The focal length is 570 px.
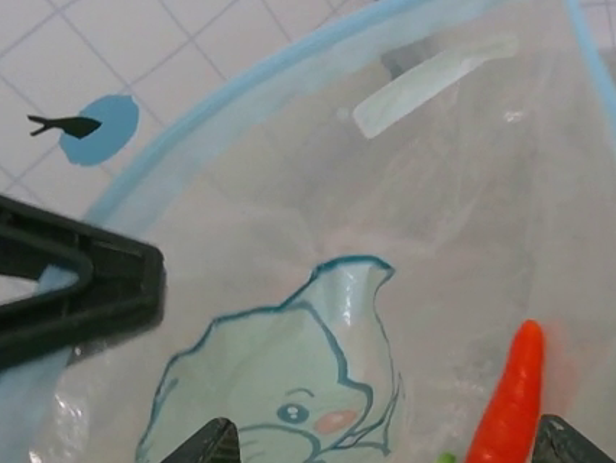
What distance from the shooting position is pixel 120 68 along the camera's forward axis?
575 millimetres

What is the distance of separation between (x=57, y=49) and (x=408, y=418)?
0.447 metres

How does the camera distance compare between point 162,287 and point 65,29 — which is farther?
point 65,29

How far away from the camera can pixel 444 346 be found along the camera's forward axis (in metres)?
0.400

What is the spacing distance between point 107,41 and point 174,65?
6.6 cm

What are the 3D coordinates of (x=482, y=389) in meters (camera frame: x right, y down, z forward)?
(0.114, 0.104, 0.358)

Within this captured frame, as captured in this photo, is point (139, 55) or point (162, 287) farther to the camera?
point (139, 55)

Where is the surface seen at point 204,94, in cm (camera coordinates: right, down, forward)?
(-11.0, -14.7, 62.6)

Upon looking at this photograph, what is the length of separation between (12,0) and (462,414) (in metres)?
0.501

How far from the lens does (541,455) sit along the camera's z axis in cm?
8.6

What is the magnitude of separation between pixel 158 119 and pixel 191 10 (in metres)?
0.117

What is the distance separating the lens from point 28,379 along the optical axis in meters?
0.114

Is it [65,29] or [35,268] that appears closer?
[35,268]

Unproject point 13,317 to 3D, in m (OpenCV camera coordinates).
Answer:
(-0.054, 0.016, 0.110)

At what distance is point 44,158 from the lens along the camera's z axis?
1.823 feet

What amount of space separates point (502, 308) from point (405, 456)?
0.122 meters

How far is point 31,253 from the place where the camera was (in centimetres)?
12.0

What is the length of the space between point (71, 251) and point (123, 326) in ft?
0.061

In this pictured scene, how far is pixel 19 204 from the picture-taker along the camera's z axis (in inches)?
4.82

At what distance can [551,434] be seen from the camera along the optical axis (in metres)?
0.082

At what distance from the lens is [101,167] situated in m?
0.585
